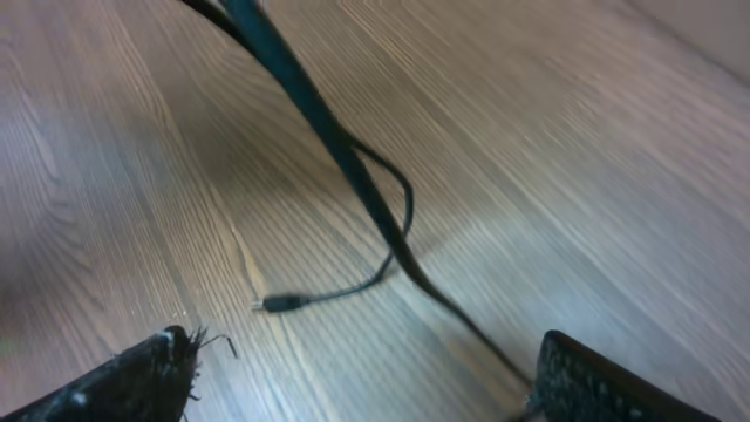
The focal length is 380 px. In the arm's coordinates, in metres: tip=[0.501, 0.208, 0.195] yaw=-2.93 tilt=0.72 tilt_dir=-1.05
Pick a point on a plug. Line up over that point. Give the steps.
Plug: pixel (278, 306)
Going straight down, the gripper lands at: (443, 320)
Error right in the image ≈ -0.141 m
Error up in the image ≈ 0.009 m
Image right, in the arm's axes = (cos(yaw), sin(yaw)) = (cos(-2.93), sin(-2.93)) = (-0.978, -0.210)
Image up, in the arm's axes = (-sin(yaw), cos(yaw)) = (0.210, -0.978)
Move = error right × image right + error up × image up = -0.141 × (-0.978, -0.210) + 0.009 × (0.210, -0.978) = (0.140, 0.021) m
Goal = tip + move = (0.501, 0.208) + (0.140, 0.021) = (0.641, 0.229) m
Distance to move = √(0.140² + 0.021²) = 0.142 m
Already lined up (within 0.02 m)? 0.142 ≥ 0.02, so no
